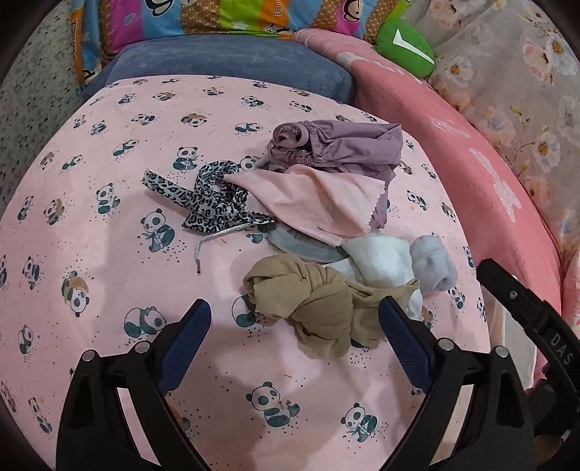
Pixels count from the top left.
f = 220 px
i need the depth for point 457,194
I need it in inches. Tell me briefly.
The camera sees point 457,194 at a depth of 15 in.
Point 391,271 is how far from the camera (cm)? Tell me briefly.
Relative to the camera, point 391,271 sits at a depth of 15 cm.
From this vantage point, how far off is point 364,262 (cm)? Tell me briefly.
The z-distance from the camera to point 364,262 is 16 cm.
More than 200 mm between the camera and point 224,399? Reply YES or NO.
NO.
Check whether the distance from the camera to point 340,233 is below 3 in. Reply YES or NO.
NO.
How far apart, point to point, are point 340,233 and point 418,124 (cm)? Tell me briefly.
Point 340,233 and point 418,124 sit about 45 cm from each other.
